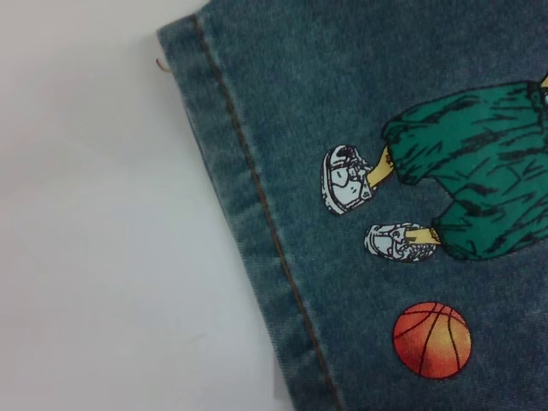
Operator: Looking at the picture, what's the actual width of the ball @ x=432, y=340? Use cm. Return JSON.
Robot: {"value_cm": 2.7}
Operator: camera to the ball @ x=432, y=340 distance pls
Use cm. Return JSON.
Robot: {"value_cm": 19.2}
